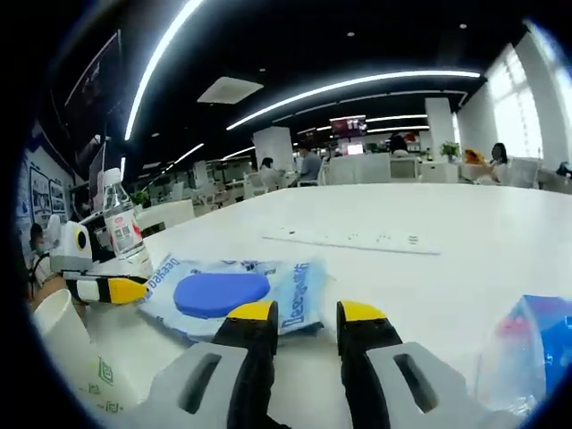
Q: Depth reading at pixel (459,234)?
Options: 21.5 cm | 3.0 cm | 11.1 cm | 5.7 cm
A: 21.5 cm
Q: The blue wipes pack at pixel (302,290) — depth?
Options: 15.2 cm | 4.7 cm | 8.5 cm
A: 15.2 cm
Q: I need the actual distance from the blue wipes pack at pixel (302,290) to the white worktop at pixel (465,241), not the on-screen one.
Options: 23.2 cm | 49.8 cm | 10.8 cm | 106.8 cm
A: 23.2 cm
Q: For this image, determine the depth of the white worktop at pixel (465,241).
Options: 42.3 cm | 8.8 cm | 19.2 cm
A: 19.2 cm
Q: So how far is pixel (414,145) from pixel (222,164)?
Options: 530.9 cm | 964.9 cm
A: 530.9 cm
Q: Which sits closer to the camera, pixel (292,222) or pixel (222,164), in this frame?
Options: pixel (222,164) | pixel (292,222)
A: pixel (292,222)
